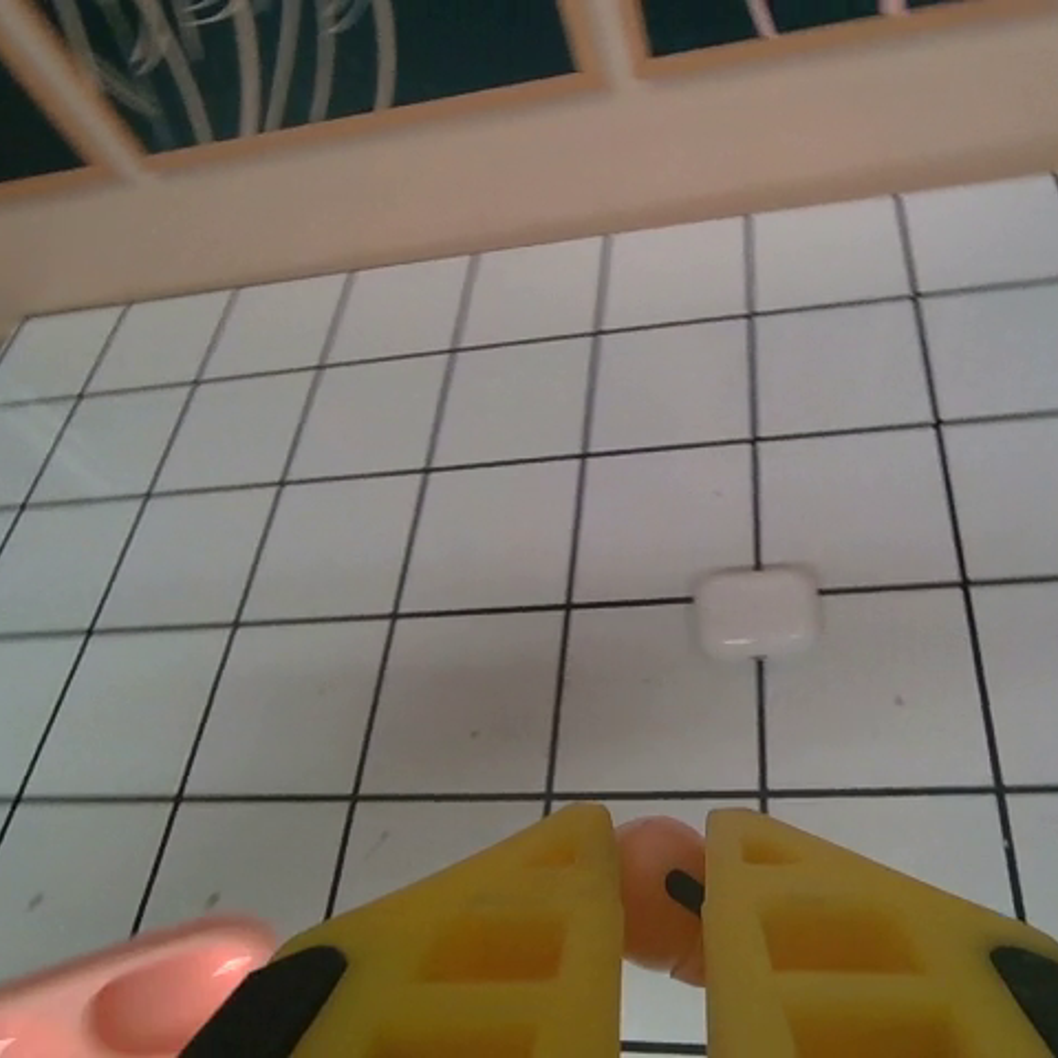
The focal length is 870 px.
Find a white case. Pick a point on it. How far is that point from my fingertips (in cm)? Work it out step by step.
Where the fingertips would meet: at (664, 859), depth ≈ 9.3 cm
White case: at (757, 611), depth ≈ 41.8 cm
Forward = object depth - fingertip depth = 41.8 - 9.3 = 32.5 cm
Right of the fingertips ≈ 5.2 cm
Down from the fingertips ≈ 0.1 cm
Total distance = √(forward² + right² + down²) = √(32.5² + 5.2² + 0.1²) = 32.9 cm
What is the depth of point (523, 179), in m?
0.596
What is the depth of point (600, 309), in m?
0.577
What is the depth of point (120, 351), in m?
0.664
